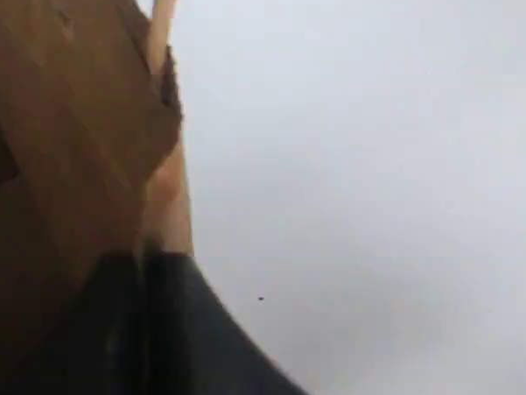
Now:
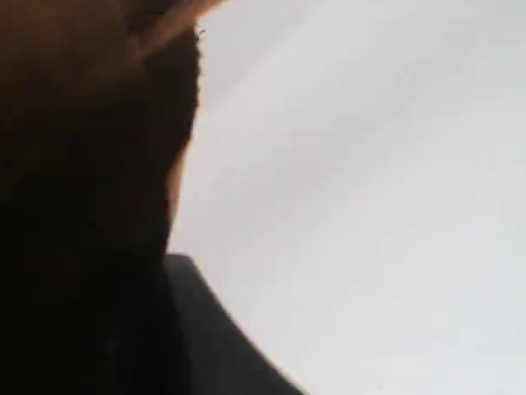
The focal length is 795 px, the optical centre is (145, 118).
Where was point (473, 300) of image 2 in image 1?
out of view
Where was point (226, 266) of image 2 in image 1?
out of view
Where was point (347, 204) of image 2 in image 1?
out of view
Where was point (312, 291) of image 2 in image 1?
out of view
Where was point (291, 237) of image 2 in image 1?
out of view
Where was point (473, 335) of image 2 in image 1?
out of view
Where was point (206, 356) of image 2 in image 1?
on the gripper
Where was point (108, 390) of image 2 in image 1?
on the gripper
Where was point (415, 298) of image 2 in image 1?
out of view
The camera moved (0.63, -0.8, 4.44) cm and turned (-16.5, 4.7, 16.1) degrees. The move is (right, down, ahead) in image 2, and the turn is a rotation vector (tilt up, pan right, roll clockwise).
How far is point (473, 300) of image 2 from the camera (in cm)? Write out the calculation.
Same point in image 1: out of view, so can't triangulate
Estimated depth ≈ 28.5 cm
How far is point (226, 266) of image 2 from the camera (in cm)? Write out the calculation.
Same point in image 1: out of view, so can't triangulate
Estimated depth ≈ 30.1 cm
